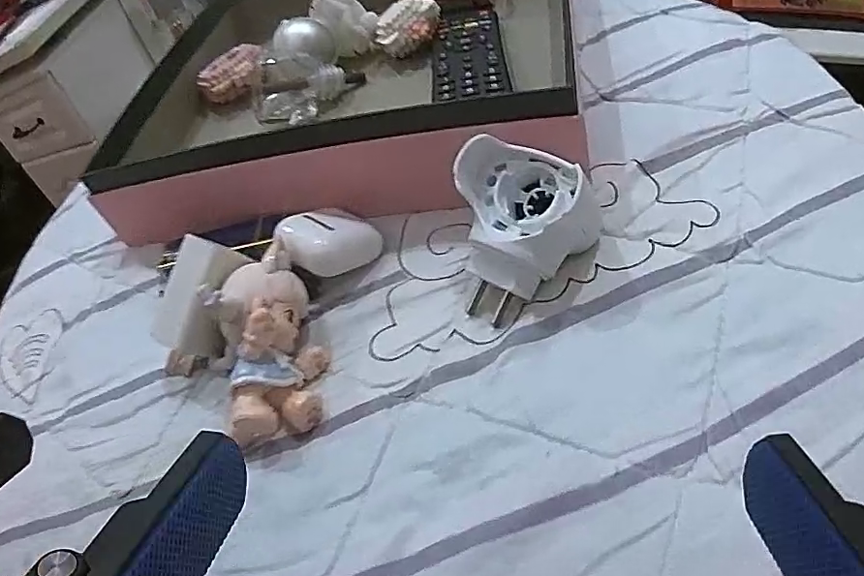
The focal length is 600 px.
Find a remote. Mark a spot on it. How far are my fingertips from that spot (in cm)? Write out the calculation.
Where the fingertips would meet: at (496, 436), depth: about 12.9 cm
Remote: at (466, 59), depth: about 33.1 cm
Forward = object depth - fingertip depth = 33.1 - 12.9 = 20.2 cm
Right of the fingertips: about -1.5 cm
Down from the fingertips: about -15.9 cm
Distance = sqrt(forward^2 + right^2 + down^2) = sqrt(20.2^2 + (-1.5)^2 + (-15.9)^2) = 25.8 cm
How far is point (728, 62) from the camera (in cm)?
31.4
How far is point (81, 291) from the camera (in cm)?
30.7
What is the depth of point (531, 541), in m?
0.18
